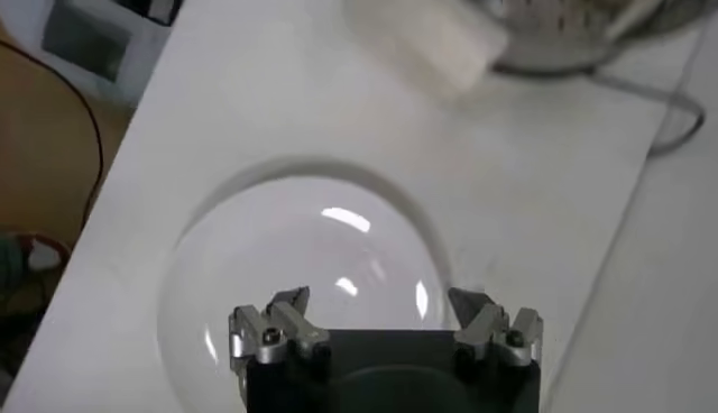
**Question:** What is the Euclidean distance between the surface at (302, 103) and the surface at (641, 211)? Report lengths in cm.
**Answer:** Straight line: 46.5 cm.

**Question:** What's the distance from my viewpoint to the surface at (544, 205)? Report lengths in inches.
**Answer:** Close to 18.5 in.

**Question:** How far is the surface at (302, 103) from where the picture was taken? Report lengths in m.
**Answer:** It's about 0.417 m away.

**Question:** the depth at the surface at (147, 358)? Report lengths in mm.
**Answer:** Around 404 mm.

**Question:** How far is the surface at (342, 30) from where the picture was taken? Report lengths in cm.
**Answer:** I'd say 42.1 cm.

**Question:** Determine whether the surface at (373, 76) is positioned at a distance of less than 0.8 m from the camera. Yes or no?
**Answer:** Yes.

